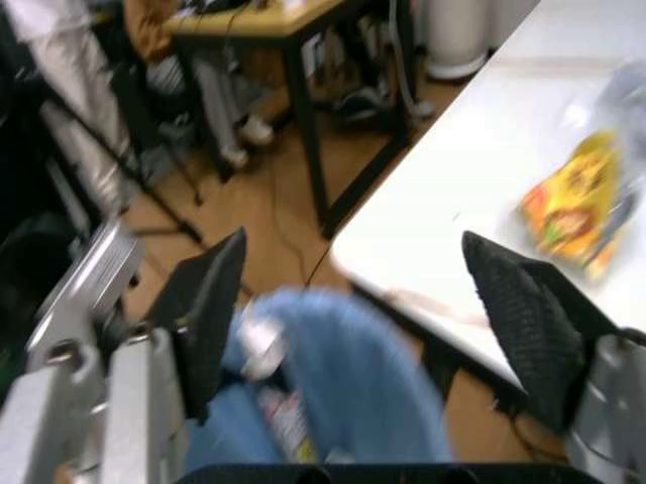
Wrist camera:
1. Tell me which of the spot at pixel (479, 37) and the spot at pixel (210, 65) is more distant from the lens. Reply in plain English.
I'd go with the spot at pixel (479, 37).
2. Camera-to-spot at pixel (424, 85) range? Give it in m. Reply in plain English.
Looks like 2.40 meters.
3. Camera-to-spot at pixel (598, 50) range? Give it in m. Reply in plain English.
Around 0.48 meters.
